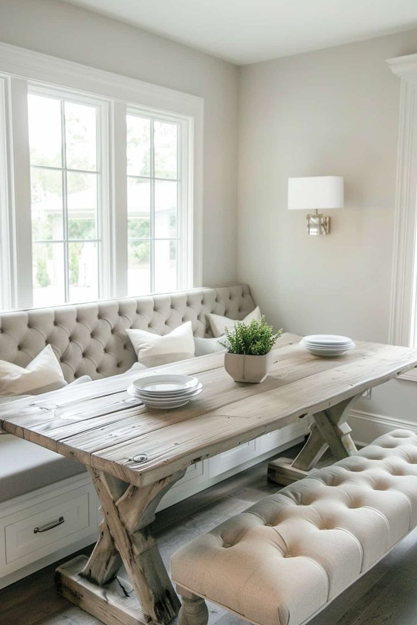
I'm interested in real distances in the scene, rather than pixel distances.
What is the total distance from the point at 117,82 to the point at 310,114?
136 centimetres

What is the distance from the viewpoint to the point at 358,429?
4103 mm

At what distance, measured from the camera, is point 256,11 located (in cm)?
342

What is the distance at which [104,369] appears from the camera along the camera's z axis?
3395 mm

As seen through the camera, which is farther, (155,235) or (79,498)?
(155,235)

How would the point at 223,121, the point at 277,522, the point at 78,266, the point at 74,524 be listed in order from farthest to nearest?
the point at 223,121 > the point at 78,266 > the point at 74,524 > the point at 277,522

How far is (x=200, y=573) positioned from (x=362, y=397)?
8.32 feet

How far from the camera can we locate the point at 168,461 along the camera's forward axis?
1646 mm

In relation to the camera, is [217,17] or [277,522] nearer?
[277,522]

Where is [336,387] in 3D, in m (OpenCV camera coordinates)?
(0.50, 0.30, 2.39)

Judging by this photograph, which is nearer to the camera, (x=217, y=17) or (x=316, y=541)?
(x=316, y=541)

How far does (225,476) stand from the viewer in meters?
3.38

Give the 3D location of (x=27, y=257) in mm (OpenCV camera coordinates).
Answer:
(-964, -294, 3237)

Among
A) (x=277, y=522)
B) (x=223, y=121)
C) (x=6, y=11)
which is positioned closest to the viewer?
(x=277, y=522)

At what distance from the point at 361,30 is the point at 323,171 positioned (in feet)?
2.91

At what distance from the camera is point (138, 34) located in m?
3.70

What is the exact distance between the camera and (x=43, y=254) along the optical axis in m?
3.40

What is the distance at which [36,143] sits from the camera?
3313mm

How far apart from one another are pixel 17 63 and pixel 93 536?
7.62 feet

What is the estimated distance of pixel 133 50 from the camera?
3.68m

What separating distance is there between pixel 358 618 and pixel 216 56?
3591mm

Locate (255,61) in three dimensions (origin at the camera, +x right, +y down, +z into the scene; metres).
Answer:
(0.34, -1.81, 4.37)

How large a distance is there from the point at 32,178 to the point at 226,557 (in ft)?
7.73
